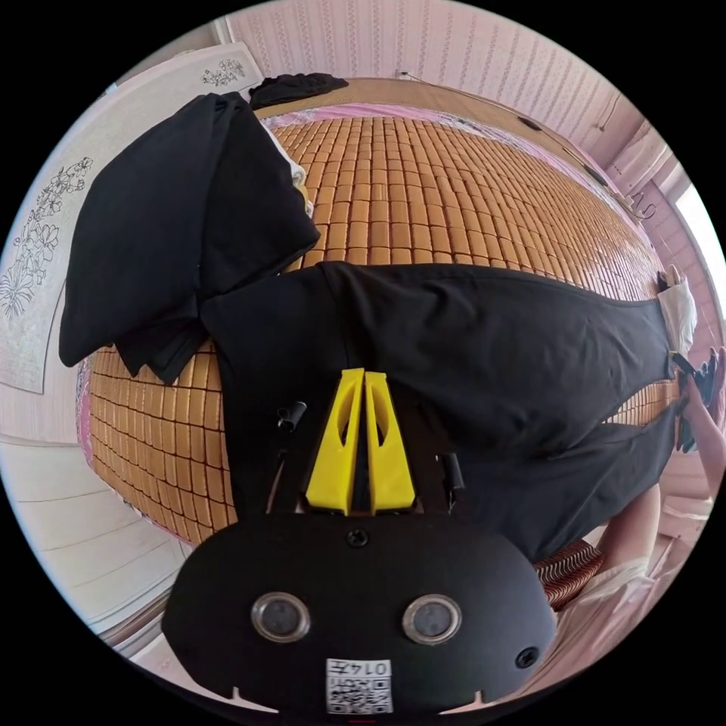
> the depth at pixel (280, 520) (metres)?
About 0.05 metres.
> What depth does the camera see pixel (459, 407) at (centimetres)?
17 centimetres, roughly.
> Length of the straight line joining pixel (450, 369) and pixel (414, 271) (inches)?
Best guess: 4 inches.
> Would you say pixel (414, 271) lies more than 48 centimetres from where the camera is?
No
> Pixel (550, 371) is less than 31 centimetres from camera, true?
Yes
